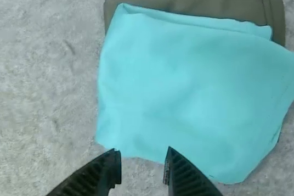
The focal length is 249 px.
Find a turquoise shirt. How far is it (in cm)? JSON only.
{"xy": [199, 88], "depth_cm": 22.8}
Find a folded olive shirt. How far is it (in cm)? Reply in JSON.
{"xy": [193, 6], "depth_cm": 23.8}
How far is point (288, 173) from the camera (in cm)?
28.1
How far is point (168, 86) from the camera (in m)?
0.227
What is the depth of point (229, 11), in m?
0.235
